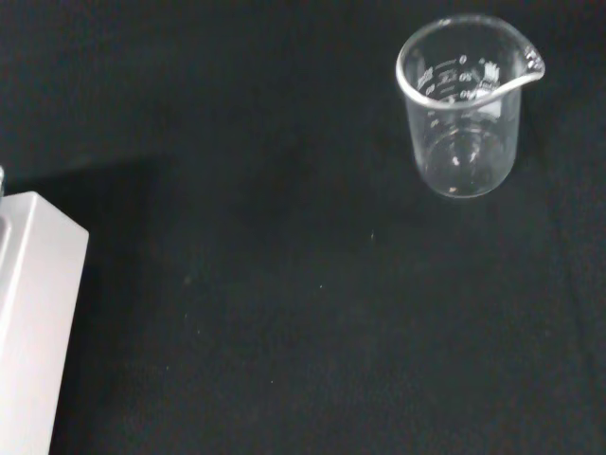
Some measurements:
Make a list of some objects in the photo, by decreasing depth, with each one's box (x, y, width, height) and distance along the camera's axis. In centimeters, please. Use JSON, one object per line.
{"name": "white box", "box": [0, 192, 88, 263], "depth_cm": 30.1}
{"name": "clear glass beaker", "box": [396, 14, 148, 183], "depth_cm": 28.1}

